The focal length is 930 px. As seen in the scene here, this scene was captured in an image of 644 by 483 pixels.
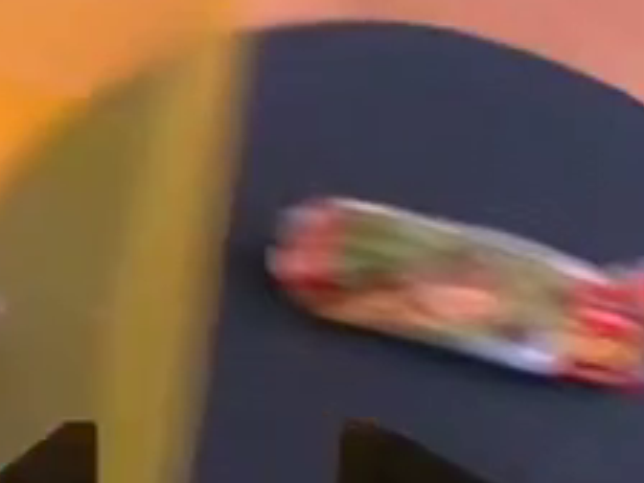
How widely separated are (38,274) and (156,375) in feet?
0.15

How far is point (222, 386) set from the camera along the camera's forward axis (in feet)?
0.87

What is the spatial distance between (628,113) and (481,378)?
0.473 feet

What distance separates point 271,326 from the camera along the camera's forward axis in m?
0.28

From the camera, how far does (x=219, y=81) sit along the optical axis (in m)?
0.24

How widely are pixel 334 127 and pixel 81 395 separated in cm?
13.5

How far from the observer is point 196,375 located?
0.858 feet

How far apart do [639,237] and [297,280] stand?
14.6cm

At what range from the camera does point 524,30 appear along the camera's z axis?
39.8cm

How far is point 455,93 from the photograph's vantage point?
362 millimetres

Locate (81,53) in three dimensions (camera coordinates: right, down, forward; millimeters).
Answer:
(-73, -57, 276)

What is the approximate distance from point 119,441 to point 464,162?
0.551 ft

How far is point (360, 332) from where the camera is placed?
293mm

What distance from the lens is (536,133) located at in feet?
1.21

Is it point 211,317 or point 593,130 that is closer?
point 211,317

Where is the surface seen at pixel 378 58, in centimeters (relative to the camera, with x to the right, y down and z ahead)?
(1.8, -6.5, 35.4)

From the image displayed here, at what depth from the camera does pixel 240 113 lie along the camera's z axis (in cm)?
31.4

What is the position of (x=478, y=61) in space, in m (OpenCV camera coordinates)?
(0.055, -0.066, 0.375)
